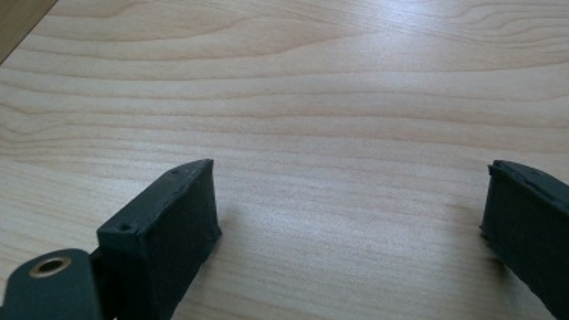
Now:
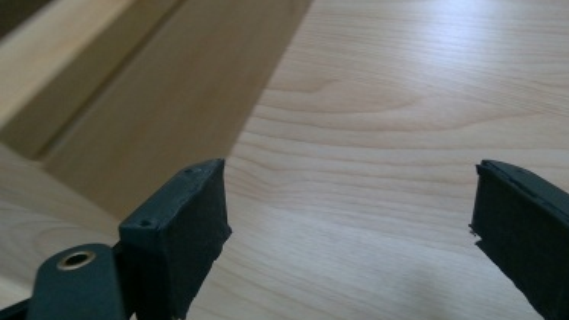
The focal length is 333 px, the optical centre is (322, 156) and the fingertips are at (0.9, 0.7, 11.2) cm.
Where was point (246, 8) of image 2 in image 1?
out of view
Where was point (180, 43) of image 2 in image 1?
out of view
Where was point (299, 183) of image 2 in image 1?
[60, 128]
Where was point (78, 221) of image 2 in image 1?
out of view
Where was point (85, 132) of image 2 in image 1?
out of view
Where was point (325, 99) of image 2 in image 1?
[122, 25]
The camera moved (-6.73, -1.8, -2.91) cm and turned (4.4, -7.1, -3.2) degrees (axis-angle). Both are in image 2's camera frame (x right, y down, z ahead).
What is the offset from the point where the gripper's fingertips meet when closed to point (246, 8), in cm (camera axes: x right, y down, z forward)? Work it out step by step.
Same point in image 1: out of view, so can't triangulate
Depth ≈ 15.8 cm
Right of the camera = (x − centre x) × depth ÷ focal length = (246 − 322) × 15.8 ÷ 333 = -3.6 cm
Down from the camera = (y − centre y) × depth ÷ focal length = (8 − 156) × 15.8 ÷ 333 = -7.0 cm
Offset = (right, down, depth) − fingertips = (-3.6, -7.0, 15.8) − (0.9, 0.7, 11.2) = (-4.5, -7.7, 4.6) cm
Between the fingers? no
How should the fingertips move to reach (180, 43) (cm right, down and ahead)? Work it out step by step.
Same point in image 1: out of view, so can't triangulate
Depth ≈ 12.0 cm
Right of the camera = (x − centre x) × depth ÷ focal length = (180 − 322) × 12.0 ÷ 333 = -5.1 cm
Down from the camera = (y − centre y) × depth ÷ focal length = (43 − 156) × 12.0 ÷ 333 = -4.1 cm
Offset = (right, down, depth) − fingertips = (-5.1, -4.1, 12.0) − (0.9, 0.7, 11.2) = (-6.0, -4.8, 0.8) cm
Between the fingers? no
